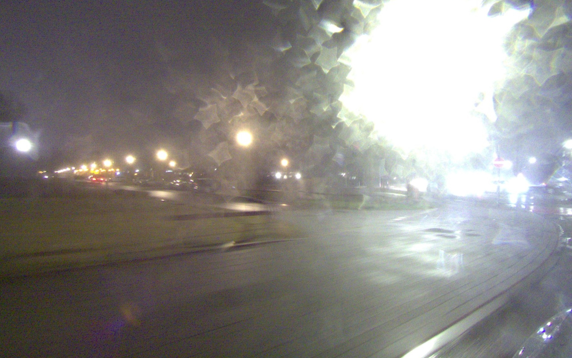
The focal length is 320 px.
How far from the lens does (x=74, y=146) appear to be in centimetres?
3458

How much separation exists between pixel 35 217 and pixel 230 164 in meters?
32.8

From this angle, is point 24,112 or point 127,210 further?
point 24,112

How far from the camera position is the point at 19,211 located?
11.3 meters

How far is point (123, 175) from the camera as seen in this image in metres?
78.2

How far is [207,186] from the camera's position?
33.7m

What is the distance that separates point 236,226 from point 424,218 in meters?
6.89

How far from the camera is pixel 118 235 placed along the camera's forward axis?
6.86 meters

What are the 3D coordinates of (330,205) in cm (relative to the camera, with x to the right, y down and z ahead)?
(238, 136, 1697)

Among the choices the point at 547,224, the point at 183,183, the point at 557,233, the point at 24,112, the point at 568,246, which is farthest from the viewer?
the point at 24,112

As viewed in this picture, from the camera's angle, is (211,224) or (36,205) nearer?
(211,224)

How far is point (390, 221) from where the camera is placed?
10.7 meters

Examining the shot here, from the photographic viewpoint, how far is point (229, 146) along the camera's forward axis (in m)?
48.2

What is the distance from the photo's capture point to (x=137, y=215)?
10809 millimetres

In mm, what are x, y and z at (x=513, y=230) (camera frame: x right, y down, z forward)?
(6448, 1405, 9006)

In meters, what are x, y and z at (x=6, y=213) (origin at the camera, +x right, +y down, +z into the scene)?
(-9.49, 1.12, 10.77)

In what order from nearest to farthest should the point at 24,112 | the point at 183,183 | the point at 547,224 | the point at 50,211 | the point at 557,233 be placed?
1. the point at 557,233
2. the point at 547,224
3. the point at 50,211
4. the point at 183,183
5. the point at 24,112

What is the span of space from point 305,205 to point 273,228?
365 inches

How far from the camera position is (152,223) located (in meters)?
8.53

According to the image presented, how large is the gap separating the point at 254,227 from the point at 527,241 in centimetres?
664

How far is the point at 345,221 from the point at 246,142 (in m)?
33.8

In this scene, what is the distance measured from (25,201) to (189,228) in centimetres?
1271

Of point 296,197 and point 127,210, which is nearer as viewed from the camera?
point 127,210
